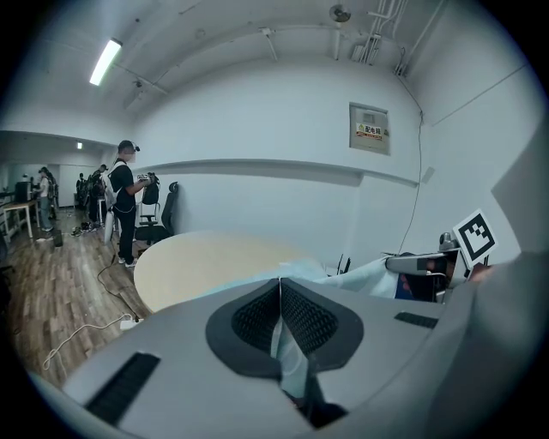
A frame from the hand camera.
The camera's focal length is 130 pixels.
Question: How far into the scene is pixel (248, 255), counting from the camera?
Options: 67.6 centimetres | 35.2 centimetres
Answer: 67.6 centimetres

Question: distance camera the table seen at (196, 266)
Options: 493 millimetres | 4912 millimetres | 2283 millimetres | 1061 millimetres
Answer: 493 millimetres

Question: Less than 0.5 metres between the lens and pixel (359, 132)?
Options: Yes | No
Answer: No

